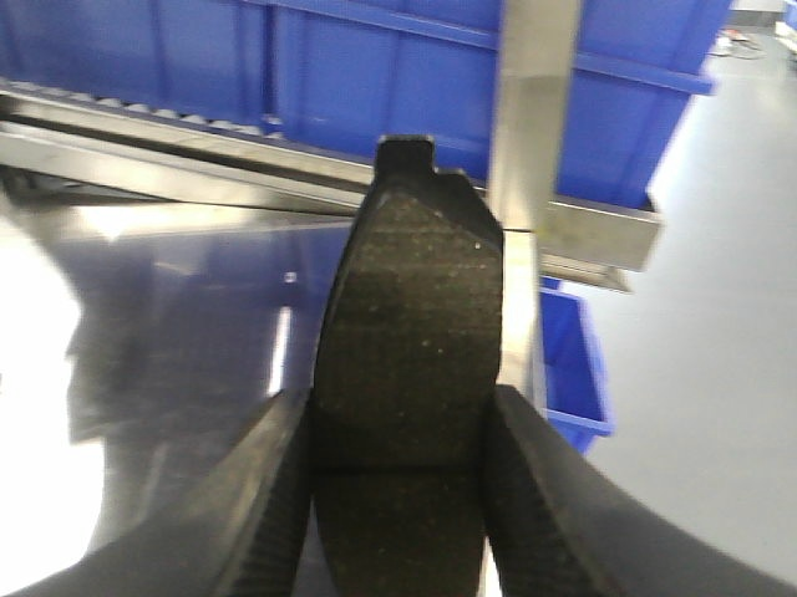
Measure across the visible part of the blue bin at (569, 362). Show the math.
Physical size ~ 28.4 cm
Endpoints: (555, 290), (586, 449)
Size in pixels = sqrt((586 - 555)**2 + (449 - 290)**2) = 162 px
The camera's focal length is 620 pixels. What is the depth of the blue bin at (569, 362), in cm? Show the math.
Distance = focal length * physical size / size in pixels = 620 * 28.4 / 162 = 108.7 cm
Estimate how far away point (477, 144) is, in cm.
69.5
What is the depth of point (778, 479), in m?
1.27
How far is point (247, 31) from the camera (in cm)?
70.0
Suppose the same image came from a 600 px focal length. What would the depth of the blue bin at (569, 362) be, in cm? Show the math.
Distance = focal length * physical size / size in pixels = 600 * 28.4 / 162 = 105.2 cm
